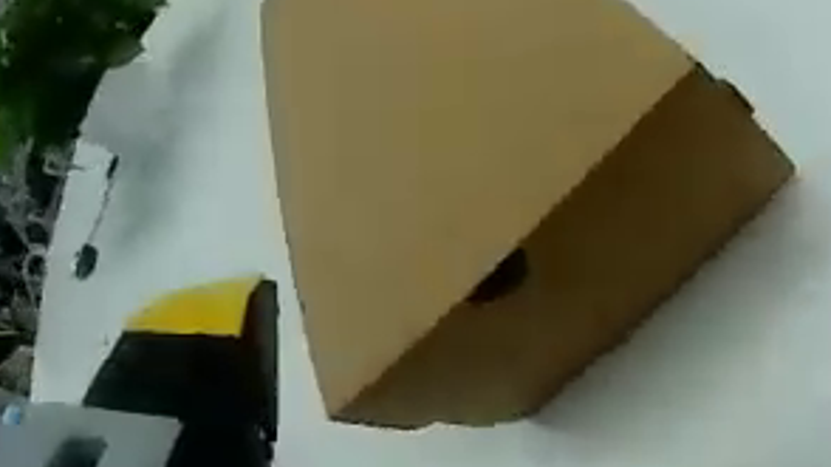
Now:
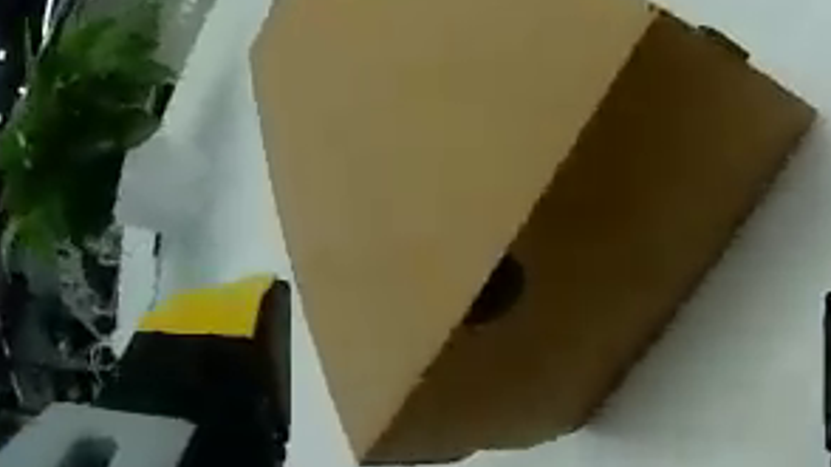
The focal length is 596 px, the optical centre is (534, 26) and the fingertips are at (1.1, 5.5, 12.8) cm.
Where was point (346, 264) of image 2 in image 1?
[341, 242]
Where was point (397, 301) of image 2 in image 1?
[397, 275]
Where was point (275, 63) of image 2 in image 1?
[288, 28]
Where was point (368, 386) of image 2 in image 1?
[350, 349]
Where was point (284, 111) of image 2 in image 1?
[294, 72]
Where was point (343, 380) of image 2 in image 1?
[324, 341]
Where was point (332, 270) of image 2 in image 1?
[325, 245]
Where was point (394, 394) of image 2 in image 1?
[376, 362]
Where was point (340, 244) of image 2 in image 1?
[337, 224]
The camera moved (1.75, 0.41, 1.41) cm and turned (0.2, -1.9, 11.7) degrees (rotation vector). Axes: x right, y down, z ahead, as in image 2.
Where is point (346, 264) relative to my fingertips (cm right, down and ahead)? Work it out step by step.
Match in image 1: (341, 242)
Lens distortion: too large to triangulate
Estimated depth ≈ 17.4 cm
Right of the camera ≈ -6.0 cm
Down from the camera ≈ 7.6 cm
Offset = (right, down, depth) − fingertips = (-6.0, 7.6, 17.4) − (1.1, 5.5, 12.8) = (-7.1, 2.1, 4.6) cm
Between the fingers? no
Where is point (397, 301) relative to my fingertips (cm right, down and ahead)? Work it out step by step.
Match in image 1: (397, 275)
Lens distortion: too large to triangulate
Estimated depth ≈ 14.7 cm
Right of the camera ≈ -3.7 cm
Down from the camera ≈ 7.5 cm
Offset = (right, down, depth) − fingertips = (-3.7, 7.5, 14.7) − (1.1, 5.5, 12.8) = (-4.8, 2.0, 1.9) cm
Between the fingers? no
